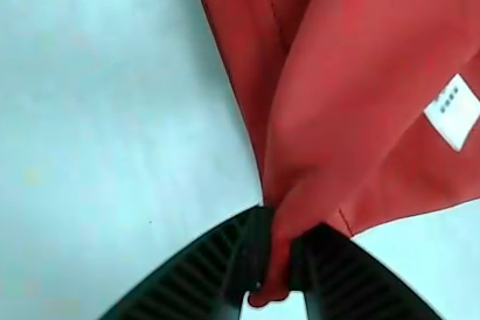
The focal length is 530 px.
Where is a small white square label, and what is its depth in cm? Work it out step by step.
Location: (453, 110)
Edges: (439, 133), (473, 94)
Size in the image = sqrt((473 - 439)^2 + (133 - 94)^2) = 52 px
Actual size ≈ 1.5 cm
Distance from the camera = focal length * actual size / size in the image = 530 * 1.5 / 52 = 15.3 cm
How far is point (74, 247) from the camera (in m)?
0.197
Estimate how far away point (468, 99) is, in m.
0.162
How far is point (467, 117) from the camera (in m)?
0.164
